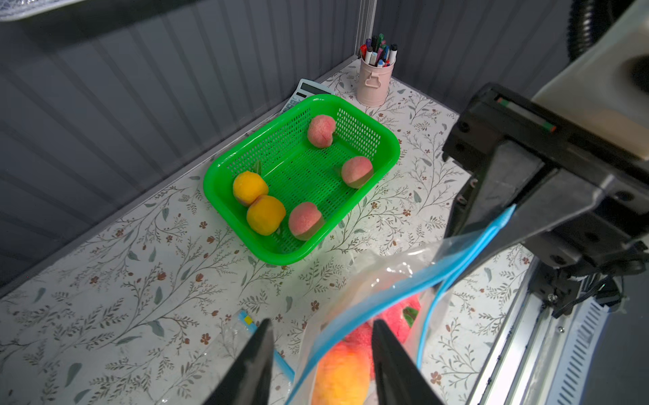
<question>How far forward must the end effector still travel before its fingertips draw even with the green basket at column 211, row 182?</question>
<answer>Along where the gripper points, the separation between its tips and the green basket at column 211, row 182 is 34.1 cm.</answer>
<question>How far apart sideways are the gripper tips and the green basket at column 211, row 182, and in what direction?</question>
<answer>The sideways correction needed to align the end effector with the green basket at column 211, row 182 is 21.7 cm left.</answer>
